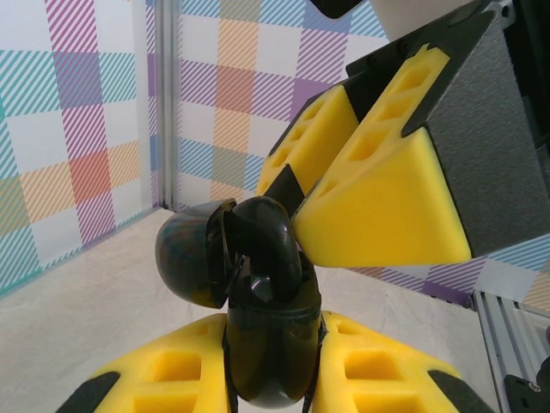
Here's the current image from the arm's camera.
Input: Measure the spot at pixel x=296, y=70 to the black earbud at x=268, y=237, straight line.
A: 65.4 centimetres
B: 112.1 centimetres
Output: A
Input: Check whether the distance from the camera to the spot at pixel x=436, y=123 is below 3 centimetres.
A: No
B: Yes
Output: A
Input: i need the depth for the spot at pixel x=476, y=38
A: 11.7 centimetres
B: 7.5 centimetres
Output: B
Input: How far away does the black earbud at x=268, y=237 sit from the point where this was shot?
A: 1.9 centimetres
B: 3.5 centimetres
C: 1.0 centimetres
D: 6.7 centimetres
Output: D
Input: what is distance of the spot at pixel x=254, y=150 to the camera
A: 133.5 centimetres
B: 75.8 centimetres
C: 43.0 centimetres
Output: B
Input: How far away does the black charging case at x=259, y=305 sit from the point where this was shot?
A: 12.9 centimetres
B: 3.1 centimetres
C: 6.4 centimetres
D: 26.1 centimetres
Output: C
Input: What is the distance between the camera and the spot at pixel x=296, y=70?
A: 65.9 centimetres
B: 34.2 centimetres
C: 17.7 centimetres
Output: A
Input: Which is nearer to the camera, would you say: the spot at pixel x=247, y=221 or the spot at pixel x=371, y=30?
A: the spot at pixel x=247, y=221
B: the spot at pixel x=371, y=30
Output: A
